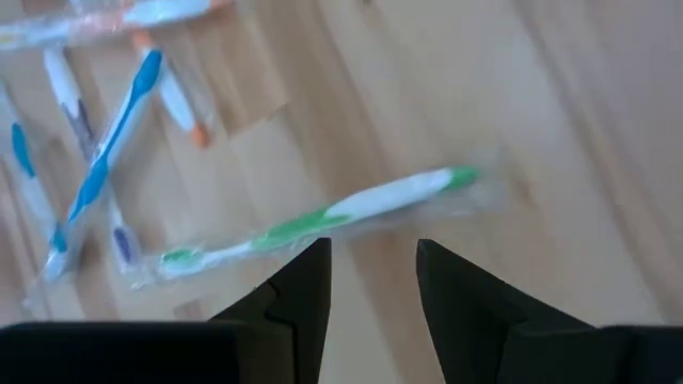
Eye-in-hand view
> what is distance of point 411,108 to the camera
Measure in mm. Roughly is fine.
Approximately 162 millimeters
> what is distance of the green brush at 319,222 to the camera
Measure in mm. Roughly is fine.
Approximately 173 millimeters
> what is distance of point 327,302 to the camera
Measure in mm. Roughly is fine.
Approximately 91 millimeters
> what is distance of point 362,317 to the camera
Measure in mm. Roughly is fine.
Approximately 176 millimeters
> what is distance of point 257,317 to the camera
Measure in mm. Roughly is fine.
Approximately 59 millimeters
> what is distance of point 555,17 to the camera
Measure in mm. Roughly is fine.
Approximately 139 millimeters
